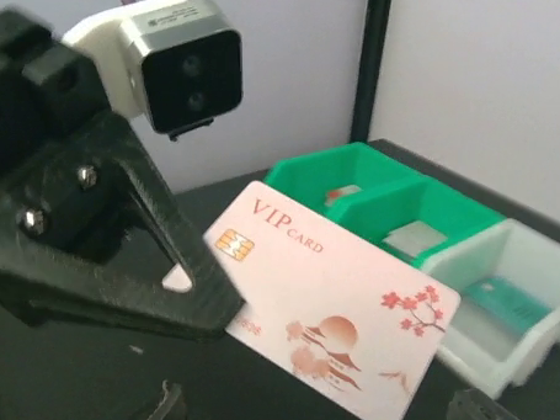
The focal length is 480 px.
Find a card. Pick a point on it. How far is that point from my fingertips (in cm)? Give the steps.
Where the fingertips would meet: pixel (319, 418), depth: about 9.6 cm
Card: pixel (344, 315), depth: about 15.2 cm
Forward = object depth - fingertip depth = 15.2 - 9.6 = 5.6 cm
Right of the fingertips: about 0.9 cm
Down from the fingertips: about -1.3 cm
Straight-line distance = sqrt(forward^2 + right^2 + down^2) = sqrt(5.6^2 + 0.9^2 + (-1.3)^2) = 5.8 cm
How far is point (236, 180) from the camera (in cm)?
72.7
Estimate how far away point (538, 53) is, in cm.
65.9
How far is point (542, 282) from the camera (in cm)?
50.9
